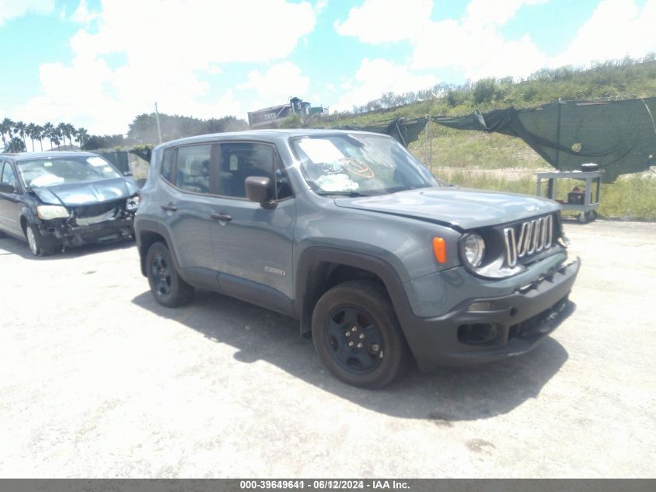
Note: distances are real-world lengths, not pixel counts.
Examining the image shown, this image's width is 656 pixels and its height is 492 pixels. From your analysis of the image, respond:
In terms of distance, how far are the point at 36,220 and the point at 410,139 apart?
28.2ft

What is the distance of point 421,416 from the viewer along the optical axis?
2.97 m

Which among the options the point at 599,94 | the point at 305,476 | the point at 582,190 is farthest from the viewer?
the point at 599,94

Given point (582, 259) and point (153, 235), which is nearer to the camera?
point (153, 235)

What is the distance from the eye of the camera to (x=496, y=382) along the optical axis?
3313 millimetres

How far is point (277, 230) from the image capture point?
365cm

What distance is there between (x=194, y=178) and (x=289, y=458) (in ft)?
9.58

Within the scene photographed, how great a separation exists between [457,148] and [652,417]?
15.9 metres

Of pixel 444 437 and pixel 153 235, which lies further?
pixel 153 235

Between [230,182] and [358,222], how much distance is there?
5.12 feet

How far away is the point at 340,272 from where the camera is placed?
11.5 ft

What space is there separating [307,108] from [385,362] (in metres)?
35.5

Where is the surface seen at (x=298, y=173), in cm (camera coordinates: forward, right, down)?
(366, -22, -56)

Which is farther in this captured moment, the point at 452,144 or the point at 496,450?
the point at 452,144

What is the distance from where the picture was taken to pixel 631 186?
31.2 feet

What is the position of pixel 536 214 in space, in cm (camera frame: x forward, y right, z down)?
(328, 144, -22)

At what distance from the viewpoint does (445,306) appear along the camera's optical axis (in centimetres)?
280

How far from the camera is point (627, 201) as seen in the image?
918 cm

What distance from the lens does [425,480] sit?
7.89 ft

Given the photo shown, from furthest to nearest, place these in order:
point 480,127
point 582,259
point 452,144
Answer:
point 452,144 > point 480,127 > point 582,259

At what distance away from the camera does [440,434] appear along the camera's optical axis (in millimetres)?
2779

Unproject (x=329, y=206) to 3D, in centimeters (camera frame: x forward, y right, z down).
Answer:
(339, 1, -28)

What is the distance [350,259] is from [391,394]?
96 cm
